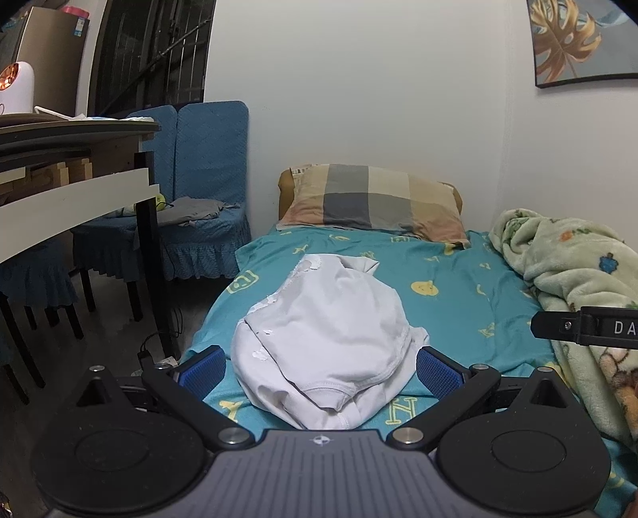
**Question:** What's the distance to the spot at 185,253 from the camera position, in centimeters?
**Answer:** 104.3

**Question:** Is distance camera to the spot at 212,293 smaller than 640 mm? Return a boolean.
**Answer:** False

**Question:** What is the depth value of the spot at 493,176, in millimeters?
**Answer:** 1331

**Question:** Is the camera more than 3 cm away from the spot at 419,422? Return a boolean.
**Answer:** True

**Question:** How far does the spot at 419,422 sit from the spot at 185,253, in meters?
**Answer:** 1.126

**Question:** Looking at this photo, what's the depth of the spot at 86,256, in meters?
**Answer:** 0.982

